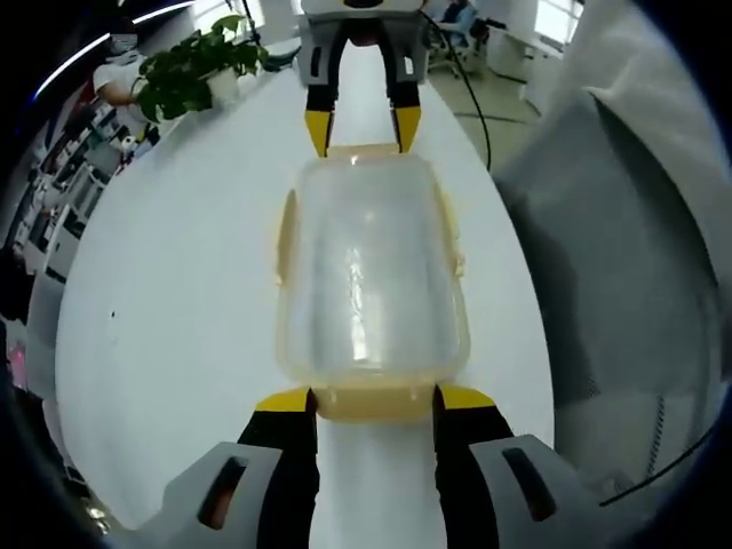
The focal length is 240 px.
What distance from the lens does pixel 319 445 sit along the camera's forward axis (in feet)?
0.527

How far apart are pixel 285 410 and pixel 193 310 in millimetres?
213

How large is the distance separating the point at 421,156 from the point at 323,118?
162 millimetres

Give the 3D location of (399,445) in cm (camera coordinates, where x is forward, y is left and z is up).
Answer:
(15.8, -2.2, -13.6)

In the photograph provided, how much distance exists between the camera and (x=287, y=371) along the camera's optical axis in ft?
0.610

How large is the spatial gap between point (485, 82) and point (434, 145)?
310.6 centimetres

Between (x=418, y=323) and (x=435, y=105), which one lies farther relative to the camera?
(x=435, y=105)

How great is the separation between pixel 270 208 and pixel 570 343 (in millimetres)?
363

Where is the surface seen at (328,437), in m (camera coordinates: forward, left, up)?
(0.164, 0.035, -0.132)

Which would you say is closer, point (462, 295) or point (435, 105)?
point (462, 295)

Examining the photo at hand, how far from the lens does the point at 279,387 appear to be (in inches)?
7.18

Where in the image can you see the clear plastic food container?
(372,276)

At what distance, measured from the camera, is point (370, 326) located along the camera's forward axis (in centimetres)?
19.5

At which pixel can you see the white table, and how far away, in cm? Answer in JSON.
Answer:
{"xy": [172, 309], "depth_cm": 21.9}

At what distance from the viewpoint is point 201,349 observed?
0.650 feet

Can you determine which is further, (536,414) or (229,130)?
(229,130)

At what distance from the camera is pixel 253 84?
0.511 meters

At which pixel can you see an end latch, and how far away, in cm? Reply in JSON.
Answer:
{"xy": [372, 403], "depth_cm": 11.0}

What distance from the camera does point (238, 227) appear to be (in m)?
0.257

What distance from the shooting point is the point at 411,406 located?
0.110 metres
